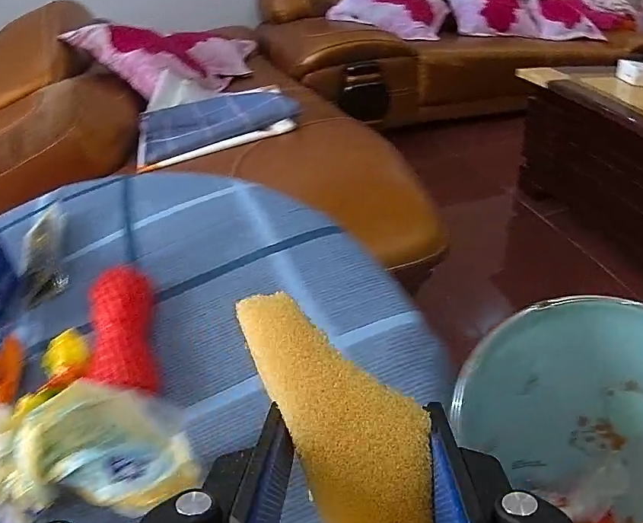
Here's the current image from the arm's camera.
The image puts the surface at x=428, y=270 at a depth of 35.3 inches.
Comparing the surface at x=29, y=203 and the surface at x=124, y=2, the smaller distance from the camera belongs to the surface at x=29, y=203.
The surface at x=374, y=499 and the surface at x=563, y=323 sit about 10.0 inches from each other.
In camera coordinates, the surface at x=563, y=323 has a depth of 11.6 inches.
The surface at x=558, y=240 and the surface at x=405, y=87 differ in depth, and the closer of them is the surface at x=558, y=240.
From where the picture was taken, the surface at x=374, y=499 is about 3.7 inches away.
